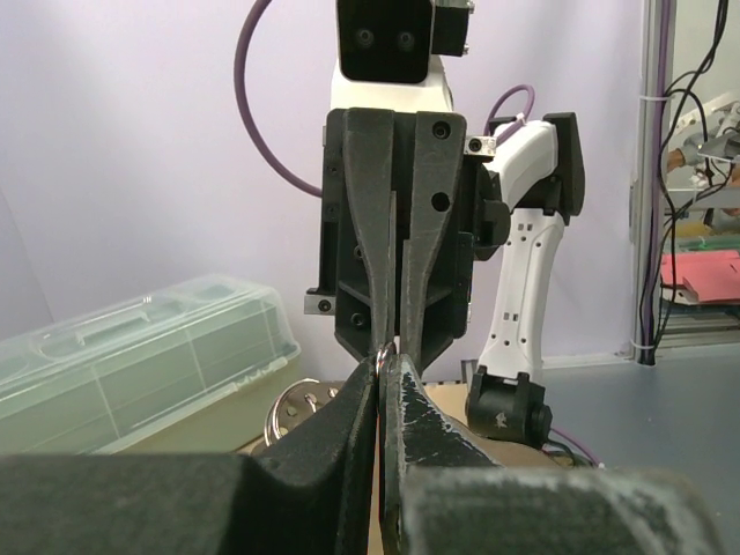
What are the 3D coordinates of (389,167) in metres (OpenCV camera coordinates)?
(0.008, -0.044, 0.201)

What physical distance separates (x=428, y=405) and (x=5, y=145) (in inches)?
38.64

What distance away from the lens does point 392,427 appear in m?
0.10

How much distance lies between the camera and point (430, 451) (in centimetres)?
8.4

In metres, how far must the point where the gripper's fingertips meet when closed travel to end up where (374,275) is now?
0.04

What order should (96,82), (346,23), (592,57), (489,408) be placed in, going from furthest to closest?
(96,82), (592,57), (489,408), (346,23)

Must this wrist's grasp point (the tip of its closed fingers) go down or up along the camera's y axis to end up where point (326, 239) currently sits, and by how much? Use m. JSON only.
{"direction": "up", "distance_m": 0.043}

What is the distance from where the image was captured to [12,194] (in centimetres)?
87.8

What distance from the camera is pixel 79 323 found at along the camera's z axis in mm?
696

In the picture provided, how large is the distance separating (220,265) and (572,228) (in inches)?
23.01

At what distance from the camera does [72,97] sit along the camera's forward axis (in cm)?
80.7

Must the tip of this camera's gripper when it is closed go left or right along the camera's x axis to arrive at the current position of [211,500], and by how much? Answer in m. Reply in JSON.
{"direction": "left", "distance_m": 0.016}

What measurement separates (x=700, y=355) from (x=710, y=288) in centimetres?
21.5

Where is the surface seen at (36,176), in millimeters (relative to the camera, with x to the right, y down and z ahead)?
(-545, -166, 860)

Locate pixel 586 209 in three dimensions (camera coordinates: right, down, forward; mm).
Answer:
(338, -105, 748)

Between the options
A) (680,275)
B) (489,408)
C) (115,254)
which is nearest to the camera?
(489,408)

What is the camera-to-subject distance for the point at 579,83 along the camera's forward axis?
0.69 metres

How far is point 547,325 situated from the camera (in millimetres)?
822

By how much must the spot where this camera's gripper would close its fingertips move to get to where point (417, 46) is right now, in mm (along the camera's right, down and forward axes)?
(17, -129, 73)

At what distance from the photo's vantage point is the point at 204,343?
2.168 ft

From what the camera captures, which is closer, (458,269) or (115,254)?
(458,269)

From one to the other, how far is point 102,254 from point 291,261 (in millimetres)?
333

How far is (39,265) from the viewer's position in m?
0.92

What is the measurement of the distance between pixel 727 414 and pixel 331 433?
75.3cm

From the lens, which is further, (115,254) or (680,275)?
(680,275)

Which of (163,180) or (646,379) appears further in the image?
(163,180)

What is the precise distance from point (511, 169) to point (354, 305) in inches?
11.08
